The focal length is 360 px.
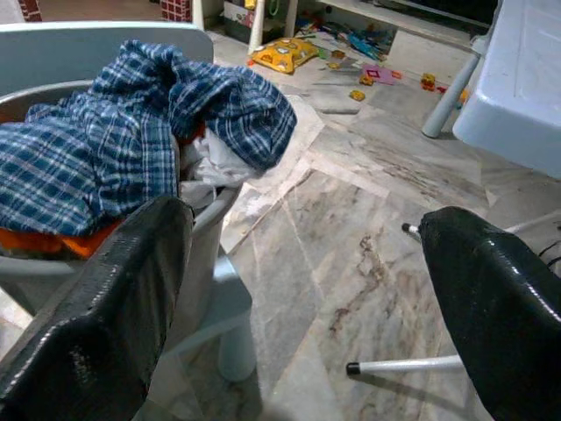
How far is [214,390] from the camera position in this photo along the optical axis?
0.824m

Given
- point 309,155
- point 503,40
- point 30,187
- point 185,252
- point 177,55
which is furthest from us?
point 309,155

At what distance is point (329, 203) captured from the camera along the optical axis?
1290mm

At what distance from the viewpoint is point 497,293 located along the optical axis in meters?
0.067

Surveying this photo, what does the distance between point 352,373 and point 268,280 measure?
33.3cm

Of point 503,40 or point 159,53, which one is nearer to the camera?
point 159,53

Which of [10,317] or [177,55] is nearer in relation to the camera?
[177,55]

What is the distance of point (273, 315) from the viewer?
0.964 meters

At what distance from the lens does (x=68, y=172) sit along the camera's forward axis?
12.97 inches

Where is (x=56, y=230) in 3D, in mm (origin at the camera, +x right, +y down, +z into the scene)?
(-189, 19, 295)

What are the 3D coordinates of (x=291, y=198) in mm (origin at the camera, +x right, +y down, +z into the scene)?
(34, -31, 1278)

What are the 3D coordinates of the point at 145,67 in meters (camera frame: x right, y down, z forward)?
(-0.151, -0.153, 0.386)

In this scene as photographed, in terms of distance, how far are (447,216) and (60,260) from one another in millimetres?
329

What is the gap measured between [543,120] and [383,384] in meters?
0.770

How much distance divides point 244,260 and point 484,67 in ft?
2.697

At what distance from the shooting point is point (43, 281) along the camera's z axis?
0.307 meters

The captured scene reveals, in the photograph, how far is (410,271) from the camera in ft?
3.714

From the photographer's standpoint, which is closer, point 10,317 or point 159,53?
point 159,53

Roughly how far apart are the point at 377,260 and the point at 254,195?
0.475 m

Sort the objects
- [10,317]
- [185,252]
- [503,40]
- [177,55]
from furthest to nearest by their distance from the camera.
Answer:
[10,317]
[503,40]
[177,55]
[185,252]

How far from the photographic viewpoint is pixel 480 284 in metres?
0.072

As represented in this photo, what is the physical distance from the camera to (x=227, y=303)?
2.165ft

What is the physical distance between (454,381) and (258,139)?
0.886 m
